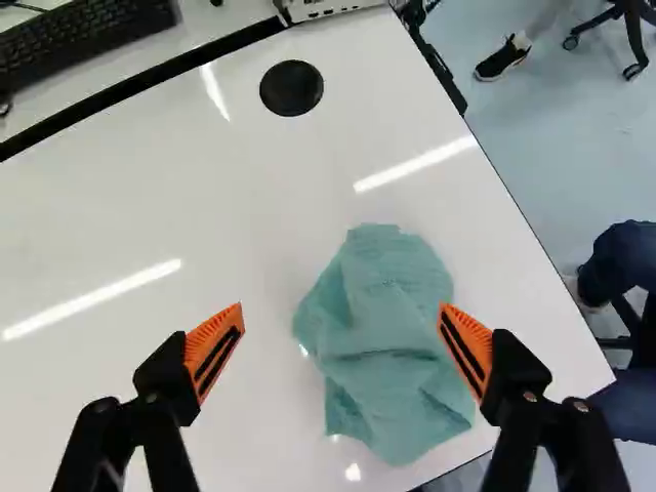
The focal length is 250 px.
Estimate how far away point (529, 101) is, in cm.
116.1
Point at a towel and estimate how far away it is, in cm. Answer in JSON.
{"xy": [384, 354], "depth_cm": 22.3}
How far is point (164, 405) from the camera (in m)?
0.100
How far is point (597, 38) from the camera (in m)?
1.211
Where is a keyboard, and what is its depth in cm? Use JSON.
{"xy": [77, 46], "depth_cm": 33.2}
